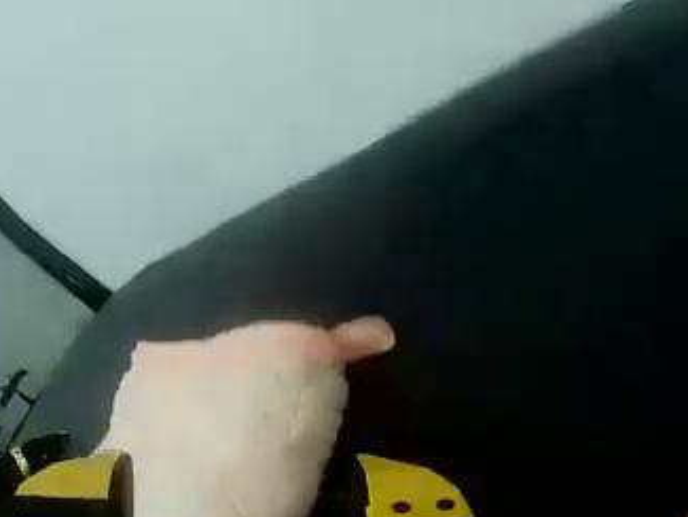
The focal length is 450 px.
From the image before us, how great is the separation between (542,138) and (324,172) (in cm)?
22.6

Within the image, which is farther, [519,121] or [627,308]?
[519,121]

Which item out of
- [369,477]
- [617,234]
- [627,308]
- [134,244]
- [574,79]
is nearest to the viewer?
[369,477]

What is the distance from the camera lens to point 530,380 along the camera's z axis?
137 mm

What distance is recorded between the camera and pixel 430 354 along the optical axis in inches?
6.97

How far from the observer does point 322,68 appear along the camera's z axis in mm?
376

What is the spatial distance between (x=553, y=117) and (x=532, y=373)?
149mm

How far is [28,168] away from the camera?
62.6cm

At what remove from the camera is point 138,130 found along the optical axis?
0.50m

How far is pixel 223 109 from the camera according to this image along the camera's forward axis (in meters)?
0.44

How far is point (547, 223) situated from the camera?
0.18m

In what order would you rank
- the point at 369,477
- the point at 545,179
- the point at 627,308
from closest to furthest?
the point at 369,477 → the point at 627,308 → the point at 545,179

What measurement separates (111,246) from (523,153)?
749 millimetres

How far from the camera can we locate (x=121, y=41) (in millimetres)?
393

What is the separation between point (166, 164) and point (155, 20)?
210 millimetres

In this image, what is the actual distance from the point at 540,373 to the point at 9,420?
3.185 ft

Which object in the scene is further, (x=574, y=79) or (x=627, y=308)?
(x=574, y=79)

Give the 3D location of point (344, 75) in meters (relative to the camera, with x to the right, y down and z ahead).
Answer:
(0.005, -0.162, 0.376)

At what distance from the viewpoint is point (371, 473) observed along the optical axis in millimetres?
100

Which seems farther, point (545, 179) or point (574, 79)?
point (574, 79)

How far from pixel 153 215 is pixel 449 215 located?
1.739ft

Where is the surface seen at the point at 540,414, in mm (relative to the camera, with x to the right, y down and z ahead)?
(64, 48, 126)

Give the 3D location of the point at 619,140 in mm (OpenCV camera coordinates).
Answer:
(130, -51, 173)
